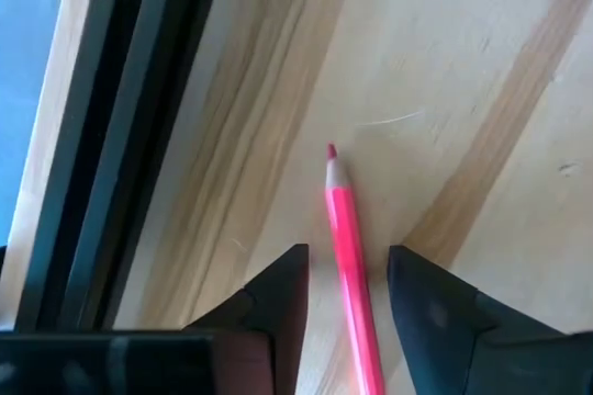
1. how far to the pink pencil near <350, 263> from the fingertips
approx. 12 millimetres
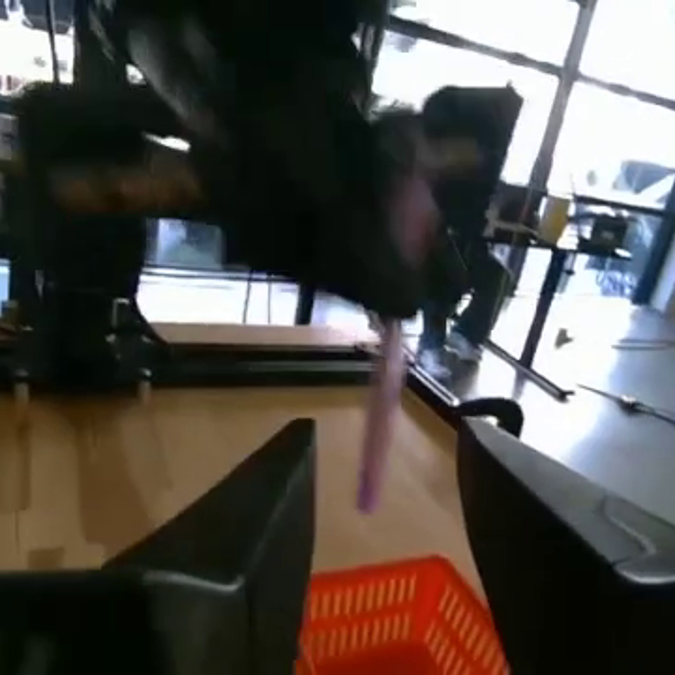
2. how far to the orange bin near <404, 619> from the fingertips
approx. 293 millimetres
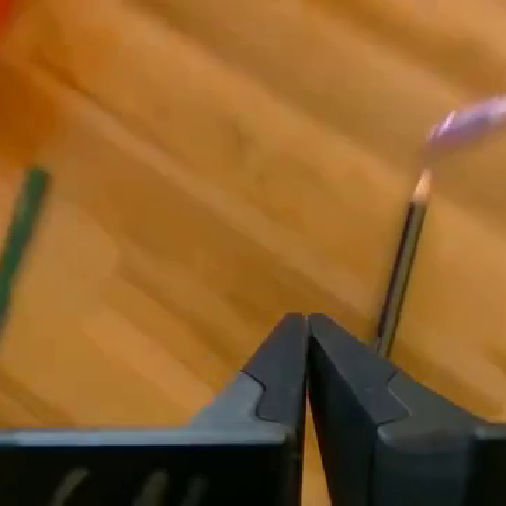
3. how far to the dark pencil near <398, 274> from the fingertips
approx. 93 millimetres
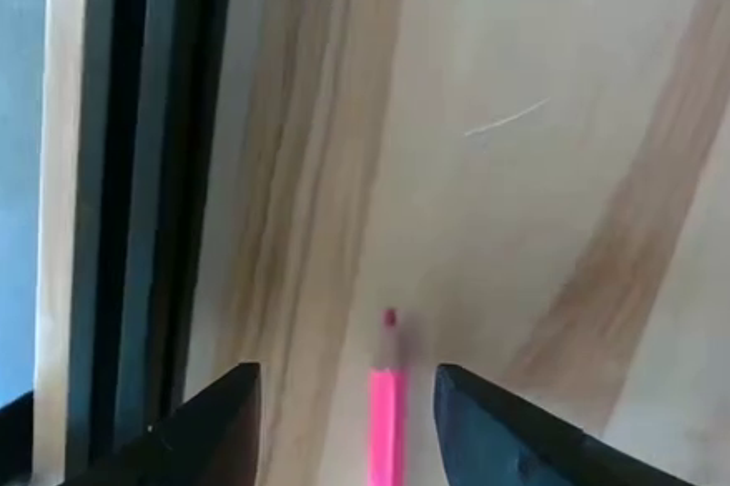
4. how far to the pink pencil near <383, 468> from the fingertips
approx. 27 millimetres
